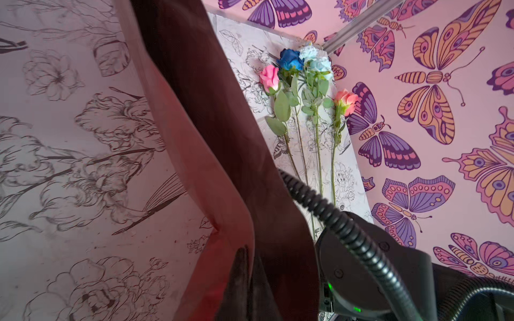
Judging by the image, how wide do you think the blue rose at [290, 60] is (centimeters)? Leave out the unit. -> 6.2
